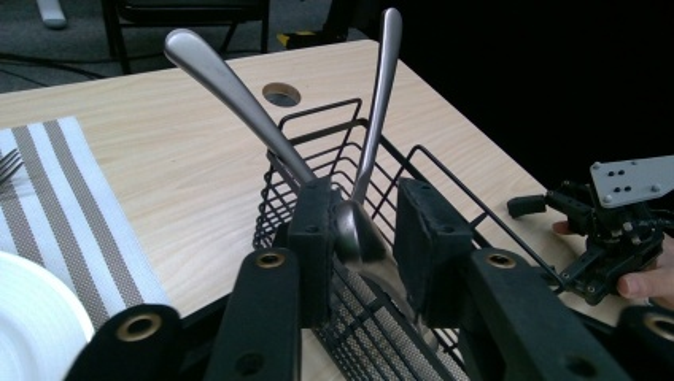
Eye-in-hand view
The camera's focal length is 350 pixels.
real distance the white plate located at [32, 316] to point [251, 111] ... 180 mm
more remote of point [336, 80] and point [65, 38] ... point [65, 38]
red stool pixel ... no red stool in view
